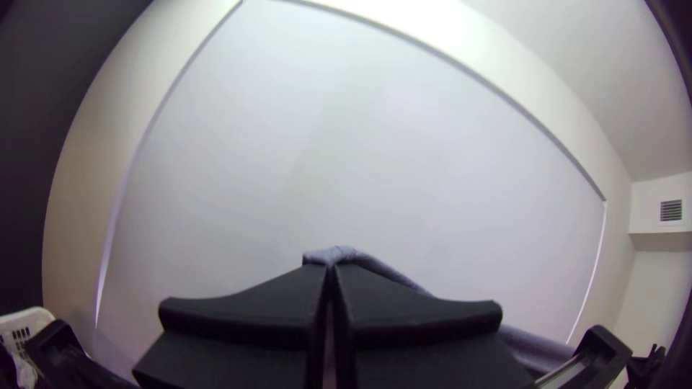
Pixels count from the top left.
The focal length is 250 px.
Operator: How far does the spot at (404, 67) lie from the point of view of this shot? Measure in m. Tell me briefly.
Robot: Around 0.671 metres.
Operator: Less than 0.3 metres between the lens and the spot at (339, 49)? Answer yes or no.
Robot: no
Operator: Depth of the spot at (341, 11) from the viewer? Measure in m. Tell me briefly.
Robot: About 0.699 metres from the camera.
